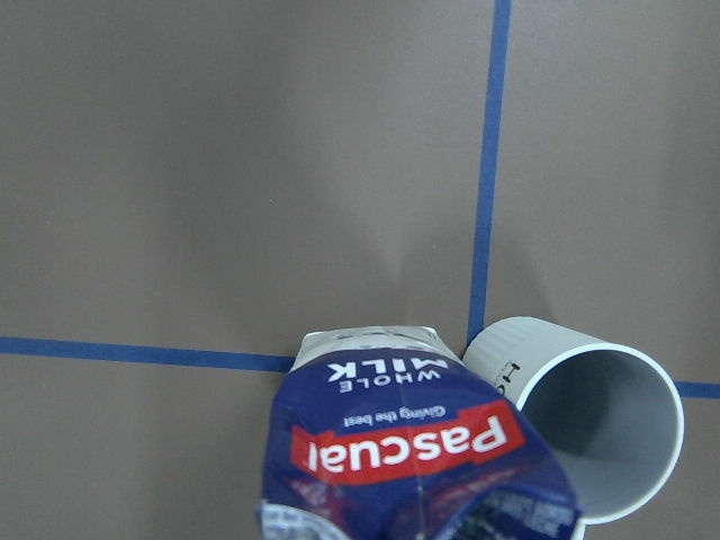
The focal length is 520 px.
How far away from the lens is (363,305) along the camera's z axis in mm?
321

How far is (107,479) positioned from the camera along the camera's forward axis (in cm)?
31.7

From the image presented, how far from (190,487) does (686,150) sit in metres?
0.374

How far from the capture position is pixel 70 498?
1.037 ft

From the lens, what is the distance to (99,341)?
1.021 ft

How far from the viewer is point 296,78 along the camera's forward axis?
0.308m

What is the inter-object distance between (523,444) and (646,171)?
249 millimetres

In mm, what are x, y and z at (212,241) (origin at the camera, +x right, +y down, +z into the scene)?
(-88, -19, 312)

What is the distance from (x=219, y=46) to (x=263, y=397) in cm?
21.0

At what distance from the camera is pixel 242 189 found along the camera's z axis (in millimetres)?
311

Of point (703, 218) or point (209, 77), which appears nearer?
point (209, 77)

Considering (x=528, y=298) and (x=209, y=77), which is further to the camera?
(x=528, y=298)

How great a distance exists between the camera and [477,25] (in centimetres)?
31.3

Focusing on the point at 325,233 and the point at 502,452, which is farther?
the point at 325,233

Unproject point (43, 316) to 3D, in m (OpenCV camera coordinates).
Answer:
(-0.187, 0.026, 0.308)

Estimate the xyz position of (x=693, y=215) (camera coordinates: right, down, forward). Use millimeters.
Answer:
(212, -37, 332)

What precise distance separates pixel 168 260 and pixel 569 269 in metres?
0.246

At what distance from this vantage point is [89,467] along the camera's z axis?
316mm

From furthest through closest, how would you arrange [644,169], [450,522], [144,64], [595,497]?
1. [644,169]
2. [144,64]
3. [595,497]
4. [450,522]

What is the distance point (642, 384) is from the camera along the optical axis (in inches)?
9.92

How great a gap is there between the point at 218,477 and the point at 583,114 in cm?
31.7

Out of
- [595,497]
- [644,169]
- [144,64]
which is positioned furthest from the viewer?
[644,169]

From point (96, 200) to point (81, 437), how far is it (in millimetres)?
142
